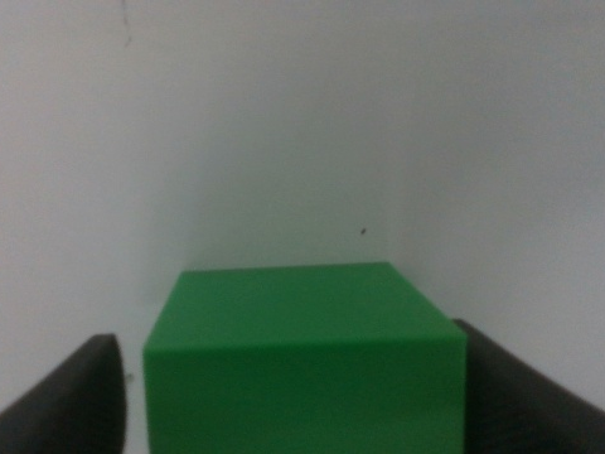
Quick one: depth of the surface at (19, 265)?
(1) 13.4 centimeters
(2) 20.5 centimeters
(1)
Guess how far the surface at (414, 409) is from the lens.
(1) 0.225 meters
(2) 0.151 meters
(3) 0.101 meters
(3)
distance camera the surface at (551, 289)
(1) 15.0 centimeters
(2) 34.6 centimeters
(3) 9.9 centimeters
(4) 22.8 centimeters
(1)
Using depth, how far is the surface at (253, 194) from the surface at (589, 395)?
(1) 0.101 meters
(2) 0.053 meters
(1)
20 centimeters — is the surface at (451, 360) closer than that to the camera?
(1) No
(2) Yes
(2)
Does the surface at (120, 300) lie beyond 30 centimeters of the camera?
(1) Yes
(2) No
(2)
